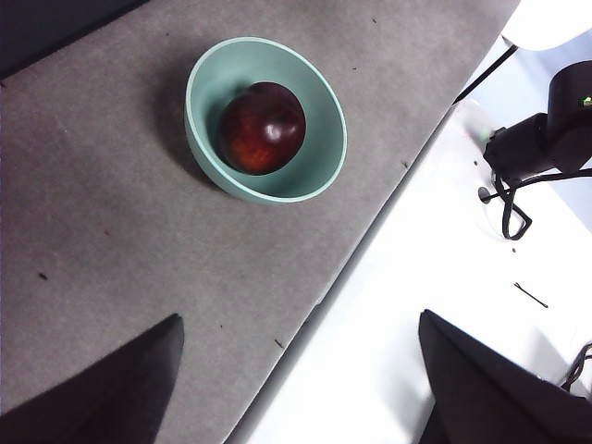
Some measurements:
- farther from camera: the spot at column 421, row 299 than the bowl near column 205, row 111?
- yes
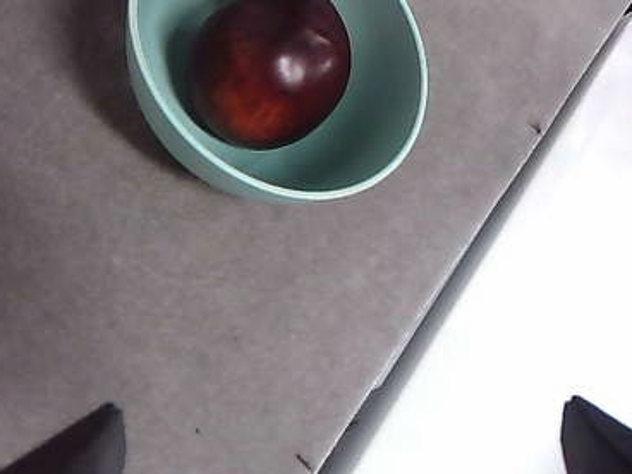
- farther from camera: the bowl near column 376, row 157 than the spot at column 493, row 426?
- no
